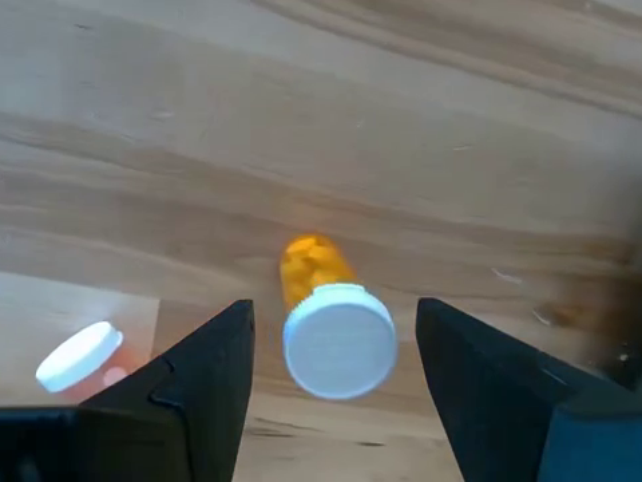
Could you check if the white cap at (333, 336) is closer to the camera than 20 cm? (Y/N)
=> Y
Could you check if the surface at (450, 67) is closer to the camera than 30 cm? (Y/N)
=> Y
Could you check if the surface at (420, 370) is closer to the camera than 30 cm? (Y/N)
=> Y
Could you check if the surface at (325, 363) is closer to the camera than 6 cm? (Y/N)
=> N
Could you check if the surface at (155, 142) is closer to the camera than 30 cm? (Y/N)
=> Y
